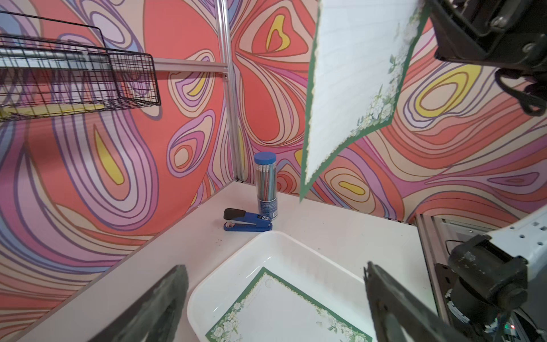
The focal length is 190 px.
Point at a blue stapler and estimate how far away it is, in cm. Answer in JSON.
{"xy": [244, 221], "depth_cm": 59.2}
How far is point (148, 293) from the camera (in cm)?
7.3
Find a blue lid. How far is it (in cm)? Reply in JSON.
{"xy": [265, 158], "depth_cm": 56.1}
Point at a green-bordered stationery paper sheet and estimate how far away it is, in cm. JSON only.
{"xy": [274, 312], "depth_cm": 37.8}
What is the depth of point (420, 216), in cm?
62.2
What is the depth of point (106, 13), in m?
0.438
